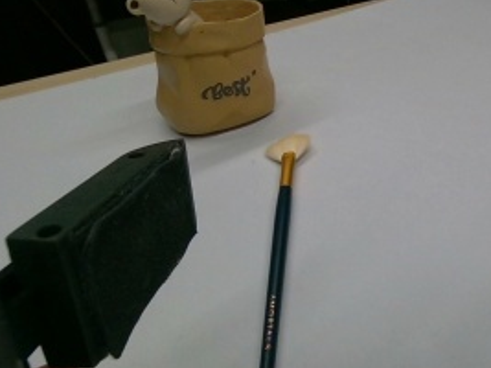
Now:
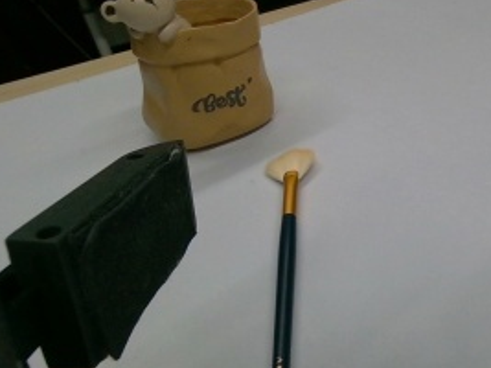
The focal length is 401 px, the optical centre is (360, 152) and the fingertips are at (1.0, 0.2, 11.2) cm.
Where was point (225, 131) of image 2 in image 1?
[230, 118]
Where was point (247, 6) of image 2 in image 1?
[253, 8]
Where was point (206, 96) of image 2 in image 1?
[215, 85]
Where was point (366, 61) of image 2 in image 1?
[363, 65]
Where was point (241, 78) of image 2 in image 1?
[247, 70]
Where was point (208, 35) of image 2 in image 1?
[219, 30]
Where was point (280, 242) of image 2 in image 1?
[275, 213]
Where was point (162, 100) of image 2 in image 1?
[175, 86]
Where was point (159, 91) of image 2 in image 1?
[172, 78]
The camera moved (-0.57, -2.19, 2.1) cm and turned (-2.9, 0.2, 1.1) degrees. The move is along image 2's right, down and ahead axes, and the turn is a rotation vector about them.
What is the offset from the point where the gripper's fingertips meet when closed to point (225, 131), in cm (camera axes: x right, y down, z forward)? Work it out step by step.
Same point in image 1: (230, 118)
Lens distortion: small
Without the rotation = (230, 118) rotated by (2.9, -0.2, -1.1) degrees = (227, 100)
Parallax in y = 100 - 131 = -31 px
Pixels from centre = 100 - 152 = -52 px
Depth = (focal length × move down - pixels from centre × move ahead) / parallax = (401 × (-2.19) - (-52) × 2.1) / (-31) = (-878.19 - (-109.2)) / (-31) = -768.99 / (-31) = 24.8 cm
Right of the camera = (x - centre x) × depth / focal length = (225 - 360) × 24.8 / 401 = -8.3 cm
Down from the camera = (y - centre y) × depth / focal length = (131 - 152) × 24.8 / 401 = -1.3 cm
Offset = (right, down, depth) - fingertips = (-8.3, -1.3, 24.8) - (1.0, 0.2, 11.2) = (-9.3, -1.5, 13.6) cm
Is that point where the fingertips would close? no
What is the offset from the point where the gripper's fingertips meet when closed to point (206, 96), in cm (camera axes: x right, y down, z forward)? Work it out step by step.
Same point in image 1: (215, 85)
Lens distortion: small
Without the rotation = (215, 85) rotated by (2.9, -0.2, -1.1) degrees = (211, 67)
Parallax in y = 67 - 96 = -29 px
Pixels from centre = 67 - 152 = -85 px
Depth = (focal length × move down - pixels from centre × move ahead) / parallax = (401 × (-2.19) - (-85) × 2.1) / (-29) = (-878.19 - (-178.5)) / (-29) = -699.69 / (-29) = 24.1 cm
Right of the camera = (x - centre x) × depth / focal length = (206 - 360) × 24.1 / 401 = -9.3 cm
Down from the camera = (y - centre y) × depth / focal length = (96 - 152) × 24.1 / 401 = -3.4 cm
Offset = (right, down, depth) - fingertips = (-9.3, -3.4, 24.1) - (1.0, 0.2, 11.2) = (-10.3, -3.6, 12.9) cm
Is that point where the fingertips would close? no
